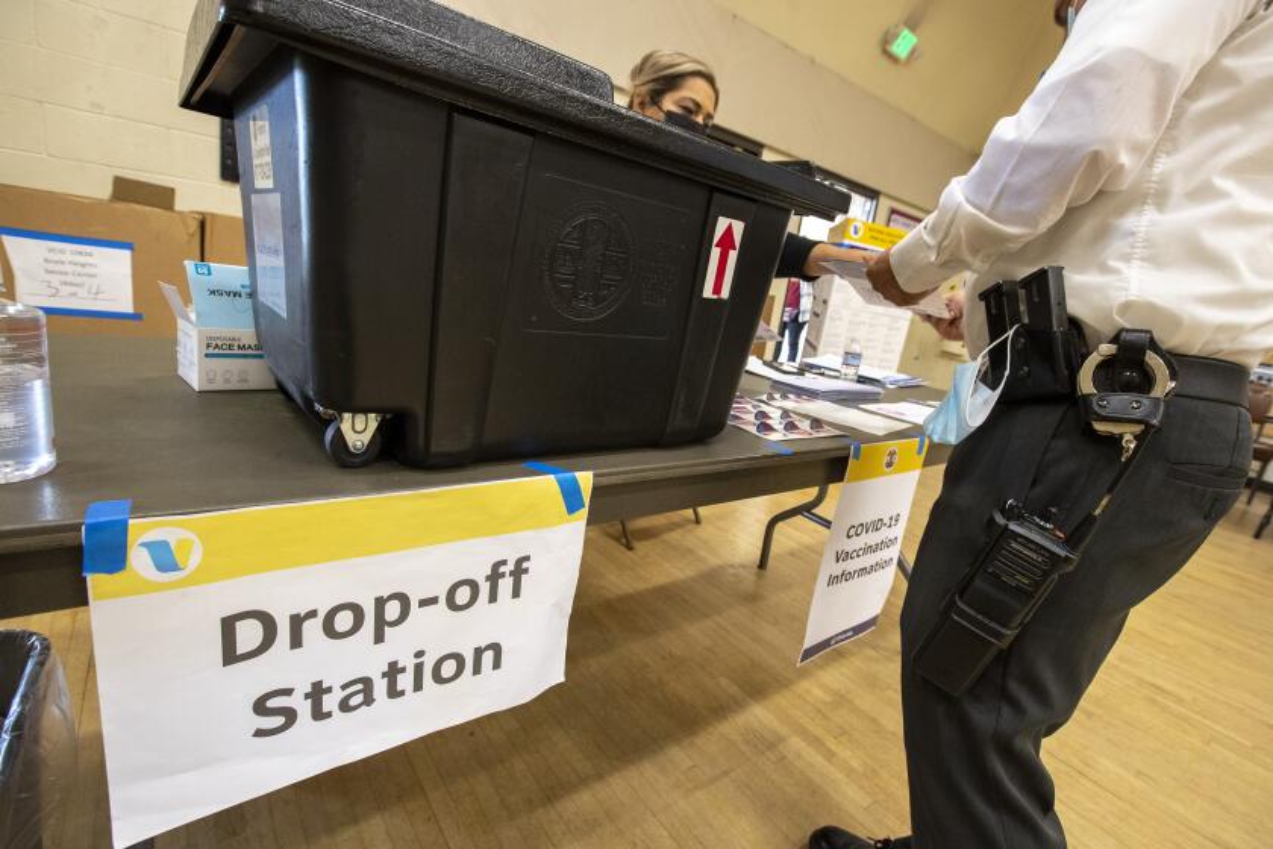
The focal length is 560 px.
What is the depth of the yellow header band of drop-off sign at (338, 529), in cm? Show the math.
Endpoints: (85, 554), (585, 516)
True size ≈ 39.3 cm
Size in the image = √((585 − 85)² + (554 − 516)²) = 501 px
Depth = focal length × true size / size in the image = 560 × 39.3 / 501 = 43.9 cm
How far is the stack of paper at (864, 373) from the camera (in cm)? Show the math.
Endpoints: (803, 357), (923, 385)
True size ≈ 37.5 cm
Size in the image = √((923 − 803)² + (385 − 357)²) = 123 px
Depth = focal length × true size / size in the image = 560 × 37.5 / 123 = 170.7 cm
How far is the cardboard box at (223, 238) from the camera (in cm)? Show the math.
Endpoints: (223, 213), (223, 263)
True size ≈ 17.0 cm
Size in the image = 263 − 213 = 50 px
Depth = focal length × true size / size in the image = 560 × 17.0 / 50 = 190.4 cm
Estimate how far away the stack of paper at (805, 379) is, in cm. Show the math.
Endpoints: (746, 366), (877, 398)
True size ≈ 32.0 cm
Size in the image = √((877 − 746)² + (398 − 366)²) = 135 px
Depth = focal length × true size / size in the image = 560 × 32.0 / 135 = 132.7 cm
